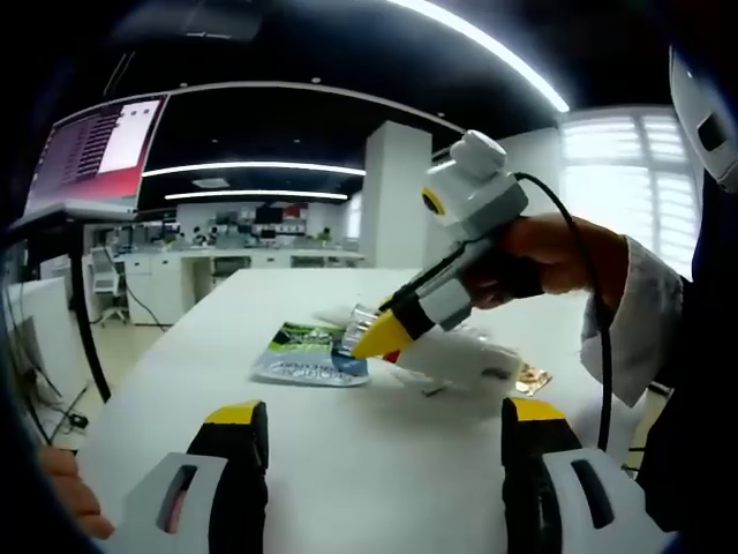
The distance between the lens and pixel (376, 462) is 12.8cm.
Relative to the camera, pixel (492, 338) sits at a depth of 35.3cm.
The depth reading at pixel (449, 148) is 330.9cm.
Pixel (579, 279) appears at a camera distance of 14.2cm.
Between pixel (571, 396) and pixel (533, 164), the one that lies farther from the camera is pixel (533, 164).
